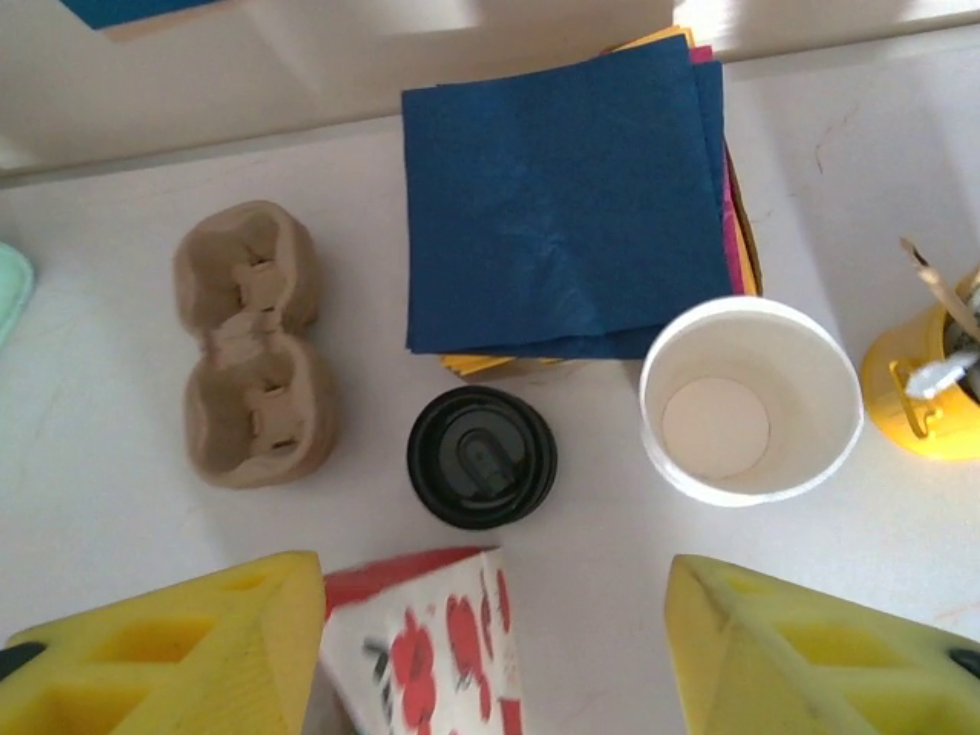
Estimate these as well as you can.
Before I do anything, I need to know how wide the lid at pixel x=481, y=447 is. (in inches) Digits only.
3.7

